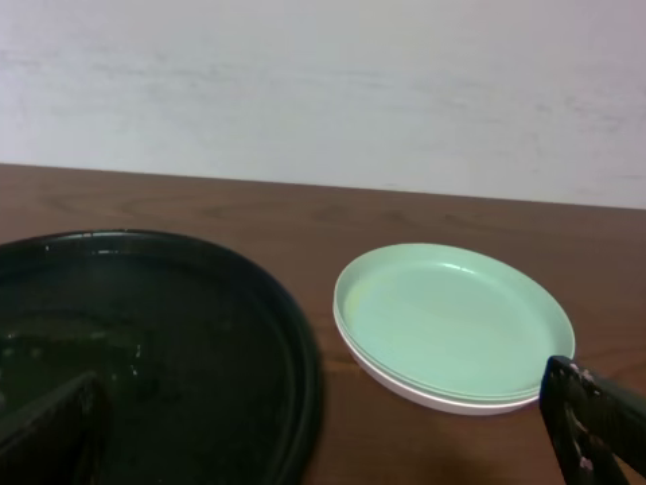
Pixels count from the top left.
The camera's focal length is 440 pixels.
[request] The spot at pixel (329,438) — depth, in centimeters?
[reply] About 27.5 cm.
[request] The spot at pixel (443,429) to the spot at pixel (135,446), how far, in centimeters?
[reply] I get 19.3 cm.
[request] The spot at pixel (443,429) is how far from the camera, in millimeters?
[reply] I'd estimate 287 mm.
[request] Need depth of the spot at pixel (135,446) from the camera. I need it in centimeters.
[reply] That's 25.6 cm.
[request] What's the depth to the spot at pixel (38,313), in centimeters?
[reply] I'd say 34.5 cm.
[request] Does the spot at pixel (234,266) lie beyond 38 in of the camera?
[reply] No
